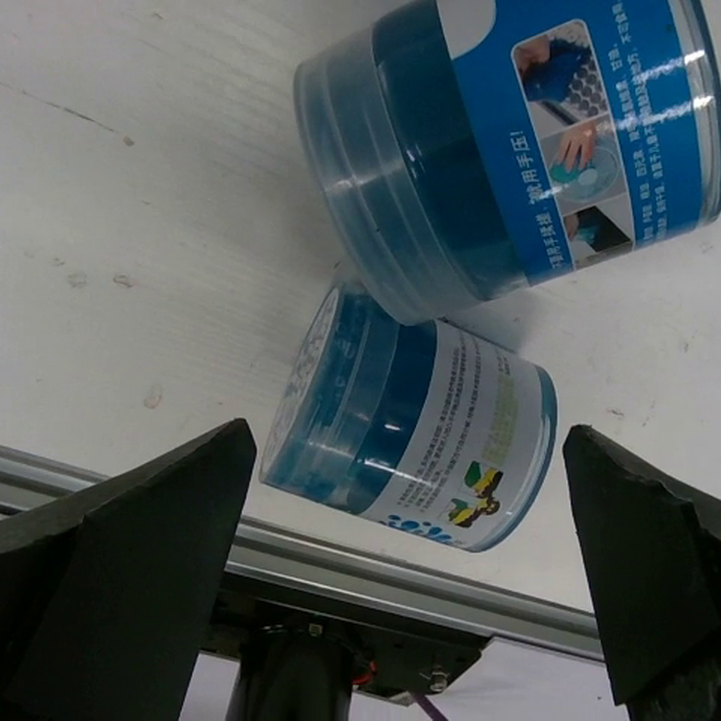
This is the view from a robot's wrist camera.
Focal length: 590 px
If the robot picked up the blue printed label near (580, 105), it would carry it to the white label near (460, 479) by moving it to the left in the frame.
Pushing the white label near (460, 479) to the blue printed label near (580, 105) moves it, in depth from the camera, closer
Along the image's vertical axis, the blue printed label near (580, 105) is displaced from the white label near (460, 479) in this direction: up.
